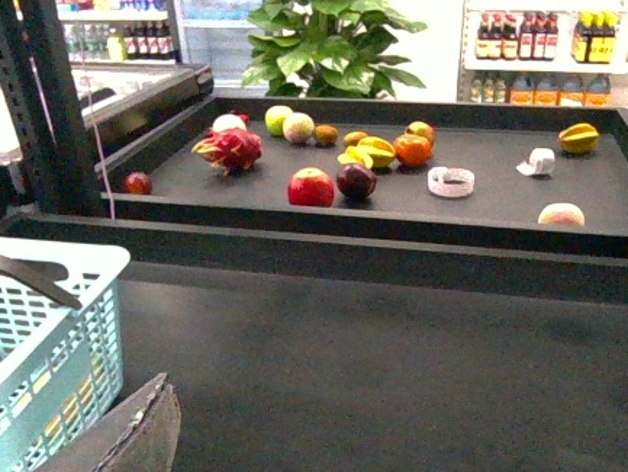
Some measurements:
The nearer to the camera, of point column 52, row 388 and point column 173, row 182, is point column 52, row 388.
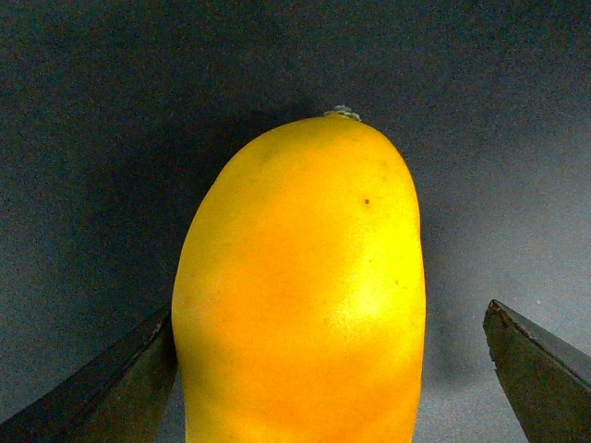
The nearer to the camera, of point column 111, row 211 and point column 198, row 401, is point column 198, row 401.
